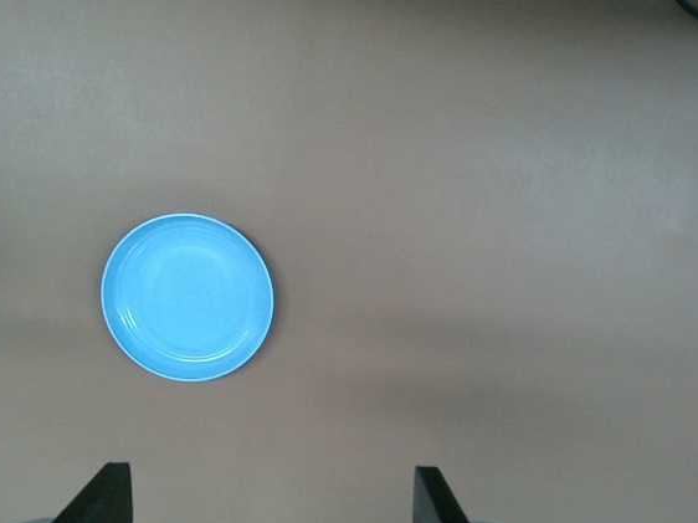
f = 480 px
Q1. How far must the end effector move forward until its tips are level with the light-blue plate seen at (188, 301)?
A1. 406mm.

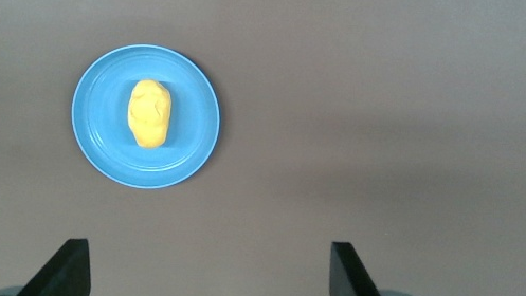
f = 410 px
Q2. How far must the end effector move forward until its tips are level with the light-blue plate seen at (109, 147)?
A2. 401mm.

